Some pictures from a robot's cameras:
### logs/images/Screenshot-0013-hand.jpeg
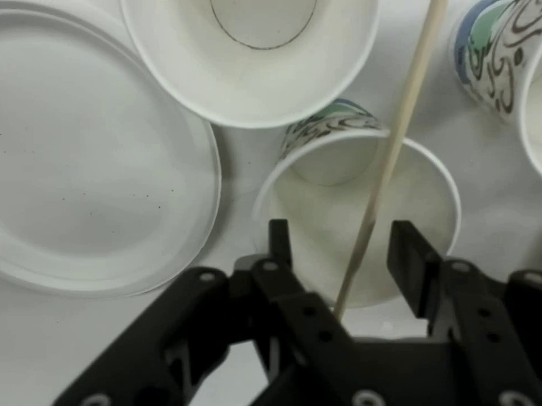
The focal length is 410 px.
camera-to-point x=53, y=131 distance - 277 millimetres
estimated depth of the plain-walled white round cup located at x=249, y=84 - 194 millimetres
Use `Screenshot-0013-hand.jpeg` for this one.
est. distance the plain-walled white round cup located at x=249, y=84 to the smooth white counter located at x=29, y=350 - 349 millimetres
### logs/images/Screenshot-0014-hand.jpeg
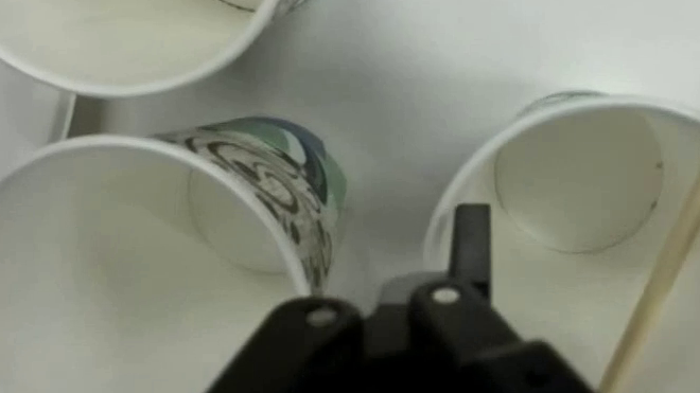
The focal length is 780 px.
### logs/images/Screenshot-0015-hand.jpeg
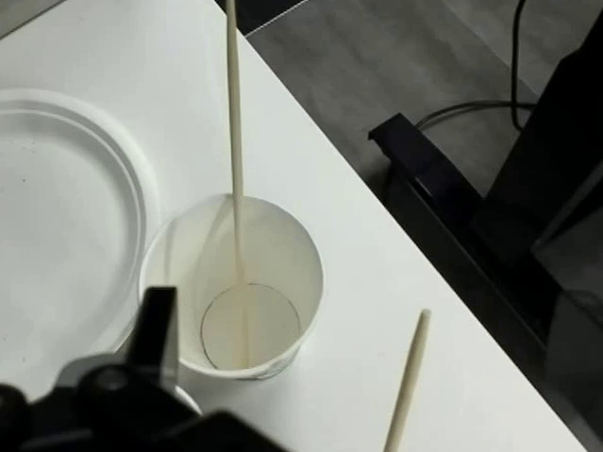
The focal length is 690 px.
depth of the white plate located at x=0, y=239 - 445 millimetres
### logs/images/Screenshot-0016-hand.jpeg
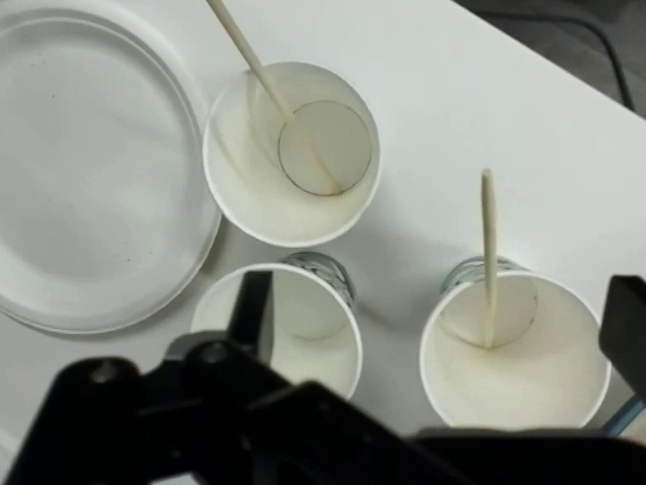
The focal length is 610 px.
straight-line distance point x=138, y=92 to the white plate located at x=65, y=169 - 77 millimetres
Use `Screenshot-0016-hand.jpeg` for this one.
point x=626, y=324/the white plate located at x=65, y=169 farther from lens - the white plate located at x=65, y=169
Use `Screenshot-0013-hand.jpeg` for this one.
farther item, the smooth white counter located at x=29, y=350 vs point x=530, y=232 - the smooth white counter located at x=29, y=350
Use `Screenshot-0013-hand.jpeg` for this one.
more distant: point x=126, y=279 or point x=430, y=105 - point x=126, y=279
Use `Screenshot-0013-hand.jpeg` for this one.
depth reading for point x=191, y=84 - 163 millimetres
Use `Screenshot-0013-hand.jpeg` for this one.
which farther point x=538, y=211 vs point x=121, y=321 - point x=121, y=321
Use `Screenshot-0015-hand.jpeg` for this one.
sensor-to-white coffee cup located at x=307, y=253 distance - 341 millimetres
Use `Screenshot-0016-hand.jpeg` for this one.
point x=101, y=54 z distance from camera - 406 millimetres
